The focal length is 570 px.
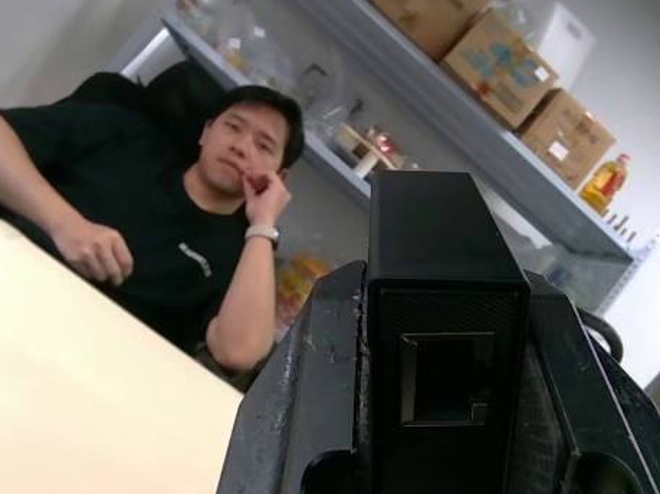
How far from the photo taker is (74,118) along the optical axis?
3.331 feet

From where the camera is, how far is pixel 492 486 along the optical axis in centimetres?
7.8

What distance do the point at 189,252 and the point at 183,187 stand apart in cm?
13.5

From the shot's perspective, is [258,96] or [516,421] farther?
[258,96]

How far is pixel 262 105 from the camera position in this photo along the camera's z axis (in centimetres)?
115.2

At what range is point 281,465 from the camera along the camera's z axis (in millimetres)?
61

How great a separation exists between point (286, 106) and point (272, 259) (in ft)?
1.12

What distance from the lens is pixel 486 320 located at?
72 mm

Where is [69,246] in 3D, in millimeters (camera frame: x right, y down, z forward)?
(-394, -1, 886)

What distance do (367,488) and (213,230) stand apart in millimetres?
1115

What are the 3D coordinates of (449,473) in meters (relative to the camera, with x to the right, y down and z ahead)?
(0.016, 0.031, 0.077)

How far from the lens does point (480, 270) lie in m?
0.07

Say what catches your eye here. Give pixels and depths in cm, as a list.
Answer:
- seated person (184, 221): 111.3 cm
- box (446, 252): 7.9 cm

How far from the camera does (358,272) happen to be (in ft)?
0.29

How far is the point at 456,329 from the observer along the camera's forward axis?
0.07 meters

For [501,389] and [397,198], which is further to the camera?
[397,198]

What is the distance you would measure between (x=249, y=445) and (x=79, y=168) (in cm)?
105.2
